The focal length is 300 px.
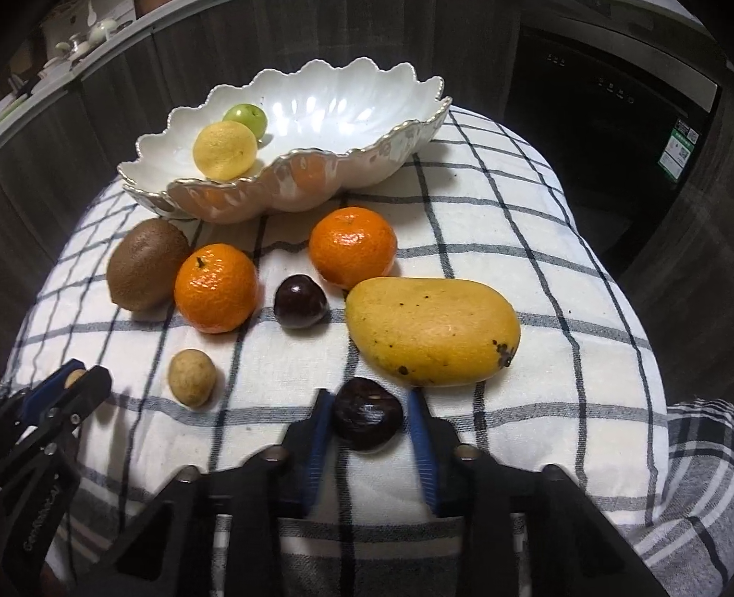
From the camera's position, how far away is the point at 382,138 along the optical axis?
0.458ft

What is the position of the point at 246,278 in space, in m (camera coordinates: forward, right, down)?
(0.140, -0.060, -0.011)

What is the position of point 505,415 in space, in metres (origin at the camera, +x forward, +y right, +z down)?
(0.118, 0.063, 0.053)

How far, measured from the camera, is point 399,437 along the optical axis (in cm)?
11.5

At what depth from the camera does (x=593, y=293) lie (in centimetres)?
15.6

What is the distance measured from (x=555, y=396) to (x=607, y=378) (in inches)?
1.68

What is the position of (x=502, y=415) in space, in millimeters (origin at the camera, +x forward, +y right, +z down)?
(118, 62, 52)

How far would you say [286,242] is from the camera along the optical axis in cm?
18.8

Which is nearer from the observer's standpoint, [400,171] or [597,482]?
[597,482]

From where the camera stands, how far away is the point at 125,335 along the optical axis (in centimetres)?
15.0

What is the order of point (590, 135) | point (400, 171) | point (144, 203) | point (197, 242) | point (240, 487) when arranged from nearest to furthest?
point (240, 487)
point (144, 203)
point (197, 242)
point (400, 171)
point (590, 135)

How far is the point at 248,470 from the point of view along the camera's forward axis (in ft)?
0.218

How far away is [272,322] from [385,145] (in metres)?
0.113

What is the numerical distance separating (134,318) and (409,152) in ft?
0.699

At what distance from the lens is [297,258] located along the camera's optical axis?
0.588 feet

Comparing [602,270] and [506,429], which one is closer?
[506,429]

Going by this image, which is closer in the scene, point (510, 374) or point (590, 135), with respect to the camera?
point (510, 374)

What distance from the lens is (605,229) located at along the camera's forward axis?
874 mm

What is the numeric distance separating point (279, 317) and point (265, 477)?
0.086 m

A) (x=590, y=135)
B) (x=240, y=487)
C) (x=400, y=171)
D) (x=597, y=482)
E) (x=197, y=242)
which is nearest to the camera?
(x=240, y=487)

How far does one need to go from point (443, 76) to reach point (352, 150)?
0.758m

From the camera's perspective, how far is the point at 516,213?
201mm

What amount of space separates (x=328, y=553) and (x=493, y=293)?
0.129 metres
